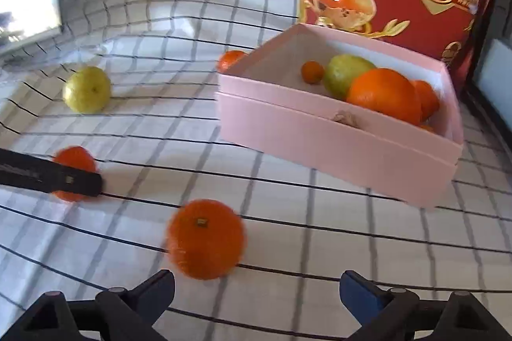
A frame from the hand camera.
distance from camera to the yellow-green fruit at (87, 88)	28 cm
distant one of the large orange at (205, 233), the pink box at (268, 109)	the pink box
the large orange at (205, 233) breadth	5 cm
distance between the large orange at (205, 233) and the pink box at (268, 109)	12 cm
